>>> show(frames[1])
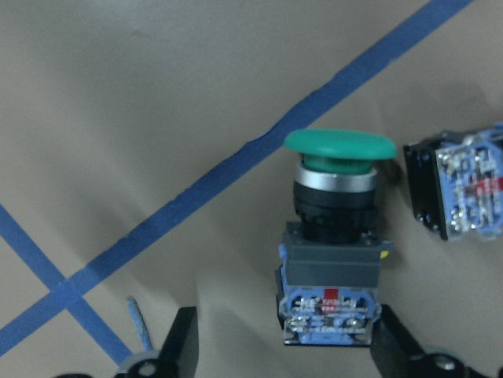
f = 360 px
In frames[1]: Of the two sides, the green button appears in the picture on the right.
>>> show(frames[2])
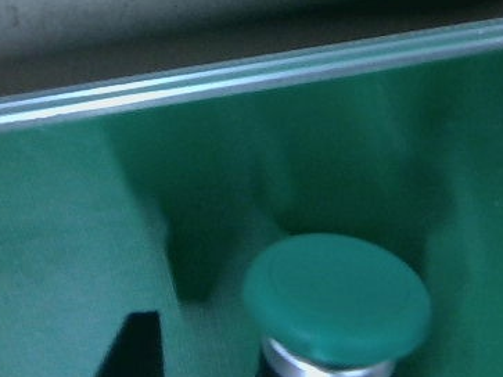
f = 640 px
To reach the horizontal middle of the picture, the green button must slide left.
